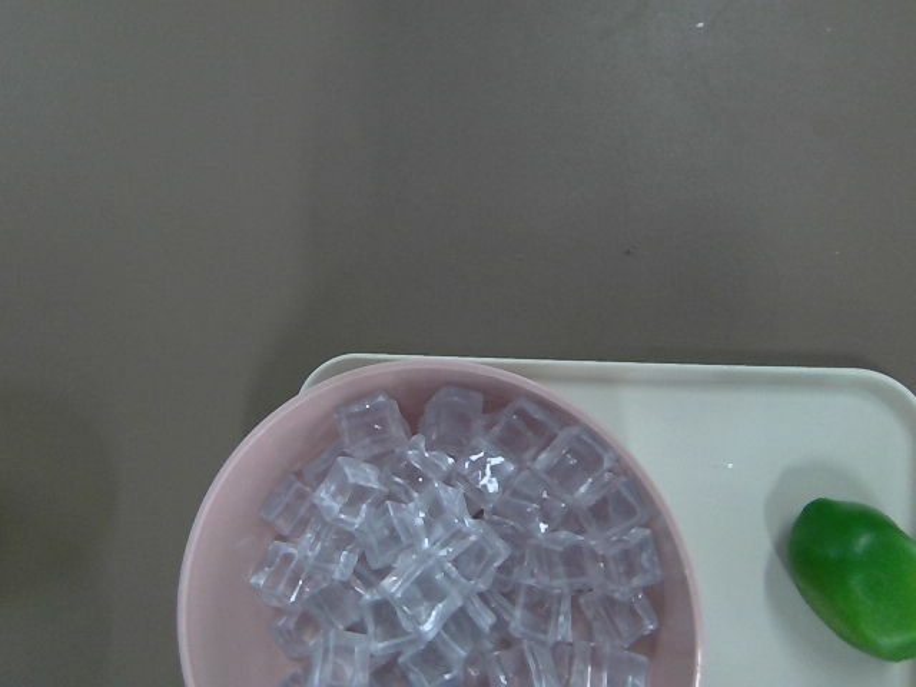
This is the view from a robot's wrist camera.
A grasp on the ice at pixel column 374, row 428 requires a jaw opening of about 2.8 centimetres.
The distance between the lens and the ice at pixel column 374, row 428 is 29.1 centimetres.
